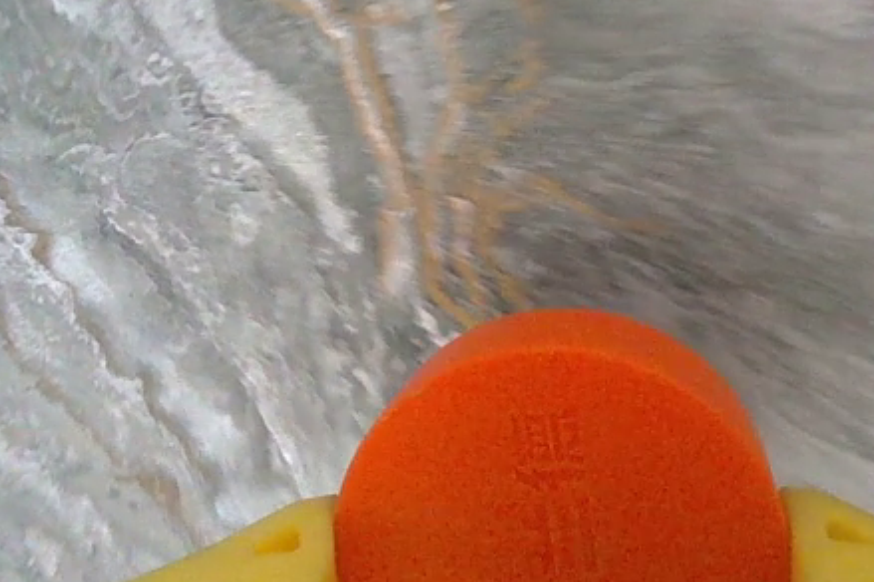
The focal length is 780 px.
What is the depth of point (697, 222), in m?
0.120
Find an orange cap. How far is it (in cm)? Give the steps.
Position in the image: (564, 529)
Edges: (335, 519), (785, 519)
Apparent size = 785 − 335 = 450 px
True size ≈ 4.6 cm
Depth = focal length × true size / apparent size = 780 × 4.6 / 450 = 8.0 cm
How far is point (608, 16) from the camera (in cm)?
11.8
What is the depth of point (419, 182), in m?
0.128
